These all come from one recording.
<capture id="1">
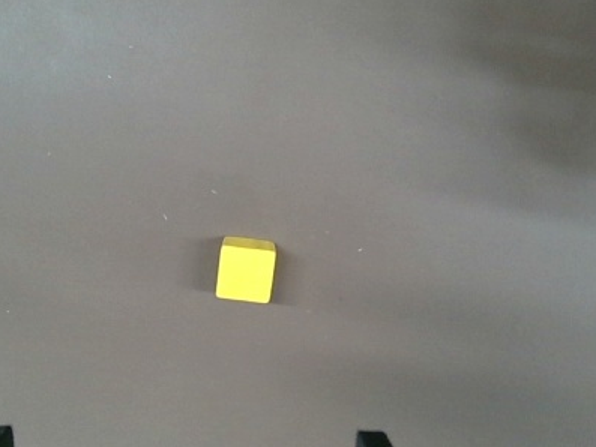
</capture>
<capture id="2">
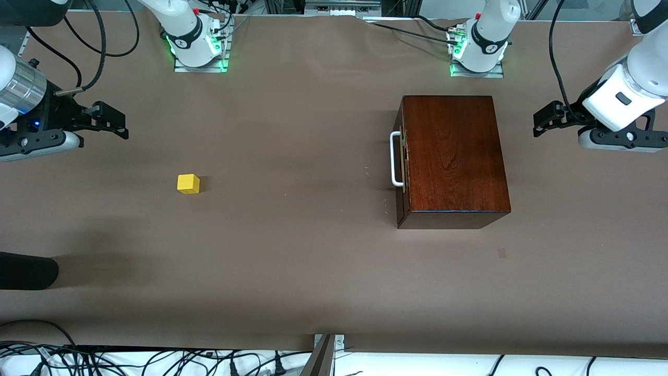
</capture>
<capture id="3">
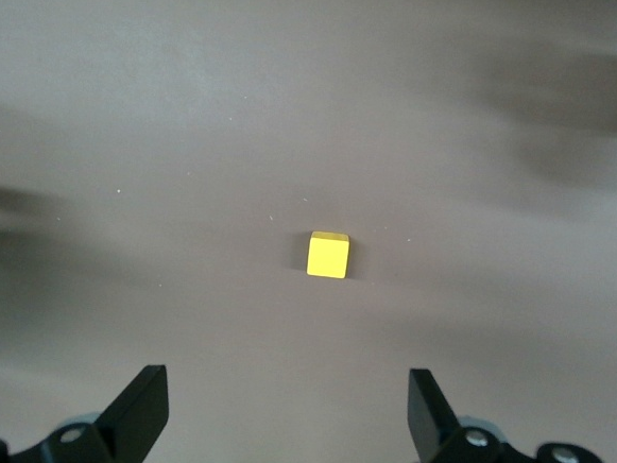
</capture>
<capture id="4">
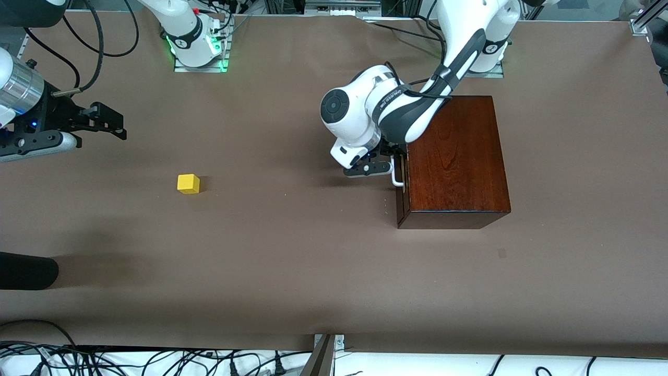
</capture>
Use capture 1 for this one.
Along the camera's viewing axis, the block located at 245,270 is five hundred twenty-four millimetres out.
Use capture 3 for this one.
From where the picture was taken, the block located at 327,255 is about five hundred twenty-seven millimetres away.
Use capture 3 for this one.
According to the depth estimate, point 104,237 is five hundred ninety-nine millimetres from the camera.
